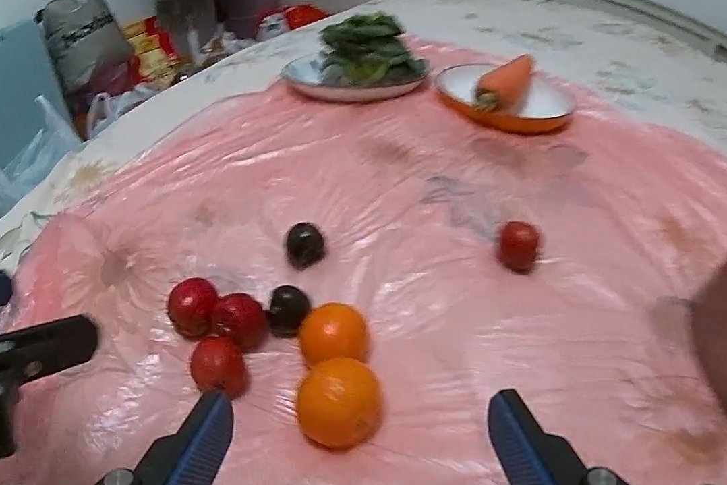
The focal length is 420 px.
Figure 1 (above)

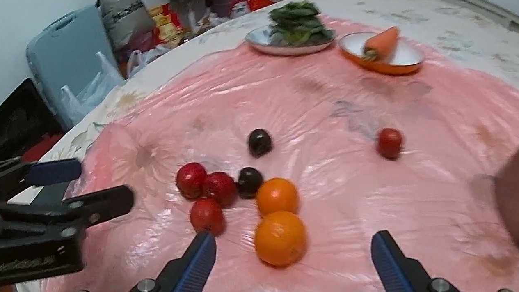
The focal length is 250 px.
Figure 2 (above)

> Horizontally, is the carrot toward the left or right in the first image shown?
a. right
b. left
a
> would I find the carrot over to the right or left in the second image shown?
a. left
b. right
b
